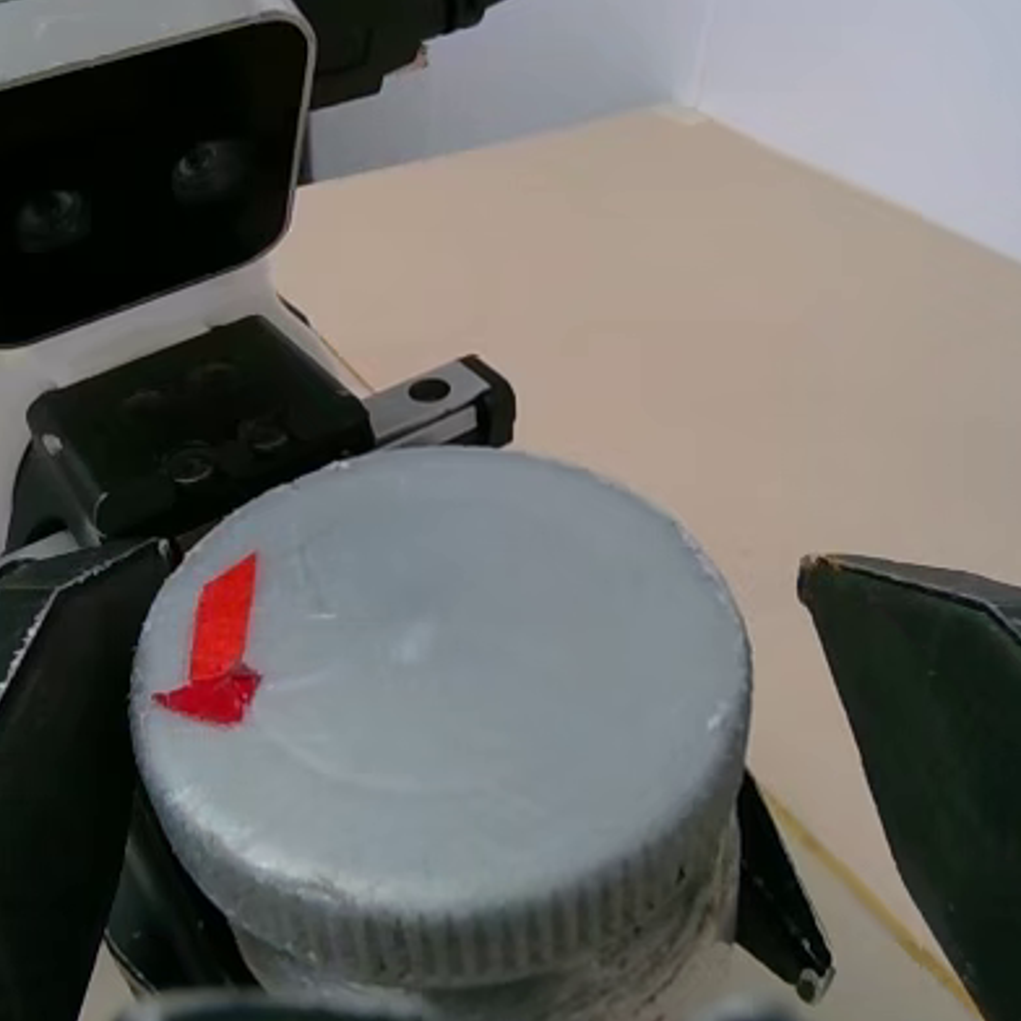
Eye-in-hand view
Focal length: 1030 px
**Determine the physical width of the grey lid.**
46 mm

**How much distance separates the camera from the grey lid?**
72 mm

